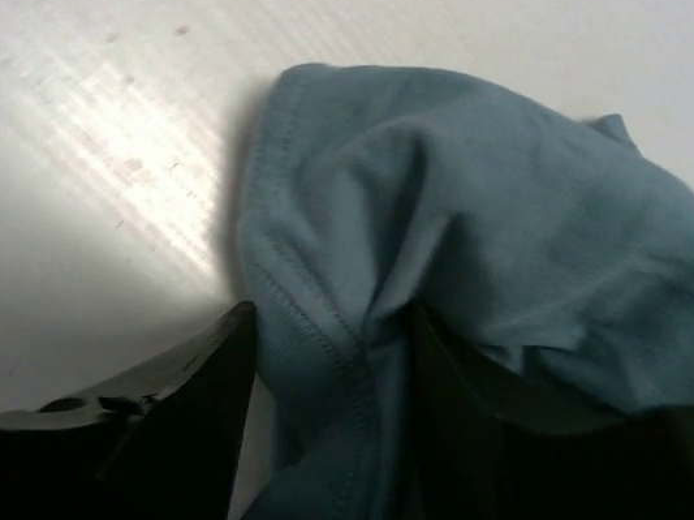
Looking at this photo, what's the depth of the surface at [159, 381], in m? 0.088 m
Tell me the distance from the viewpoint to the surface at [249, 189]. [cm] 13.8 cm
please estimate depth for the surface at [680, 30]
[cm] 25.1 cm
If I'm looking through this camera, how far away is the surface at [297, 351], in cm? 13.4 cm
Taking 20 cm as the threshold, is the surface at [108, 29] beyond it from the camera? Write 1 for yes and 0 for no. 0
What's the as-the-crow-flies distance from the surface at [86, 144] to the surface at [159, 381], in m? 0.079 m
